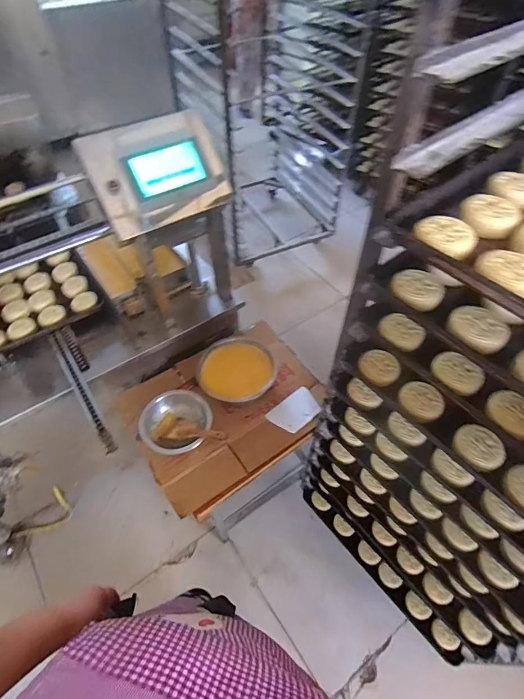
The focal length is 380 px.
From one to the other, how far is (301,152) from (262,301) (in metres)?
1.186

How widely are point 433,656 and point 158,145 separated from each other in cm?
163.1

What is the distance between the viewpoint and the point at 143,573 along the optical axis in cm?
133.2

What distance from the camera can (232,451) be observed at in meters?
1.036

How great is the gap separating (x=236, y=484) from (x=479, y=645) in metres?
0.695

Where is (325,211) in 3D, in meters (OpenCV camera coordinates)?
(0.387, -0.834, 2.332)

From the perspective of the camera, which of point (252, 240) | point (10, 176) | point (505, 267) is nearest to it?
point (505, 267)

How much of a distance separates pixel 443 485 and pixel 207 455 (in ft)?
1.876

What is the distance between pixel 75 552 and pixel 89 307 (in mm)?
891

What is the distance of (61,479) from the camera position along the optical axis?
4.706 feet

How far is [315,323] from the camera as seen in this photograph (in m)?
2.018

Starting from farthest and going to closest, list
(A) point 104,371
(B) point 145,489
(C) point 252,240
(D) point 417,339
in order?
1. (C) point 252,240
2. (B) point 145,489
3. (A) point 104,371
4. (D) point 417,339

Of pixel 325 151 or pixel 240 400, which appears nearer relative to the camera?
pixel 240 400

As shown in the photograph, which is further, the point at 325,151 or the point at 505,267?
the point at 325,151

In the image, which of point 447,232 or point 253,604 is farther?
point 253,604

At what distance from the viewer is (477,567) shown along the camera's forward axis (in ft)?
2.563

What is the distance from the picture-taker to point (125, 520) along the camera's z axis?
1.422 metres

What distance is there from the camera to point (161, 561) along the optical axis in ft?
4.426

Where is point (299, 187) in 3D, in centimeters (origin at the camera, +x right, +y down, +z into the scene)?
(26.1, -112.9, 268.4)

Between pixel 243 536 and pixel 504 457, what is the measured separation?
1026 mm

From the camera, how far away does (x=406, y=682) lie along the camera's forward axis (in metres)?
1.152

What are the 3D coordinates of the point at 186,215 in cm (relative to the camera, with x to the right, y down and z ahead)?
(-19.5, -34.5, 98.8)

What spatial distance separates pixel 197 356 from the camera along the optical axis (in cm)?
119.5
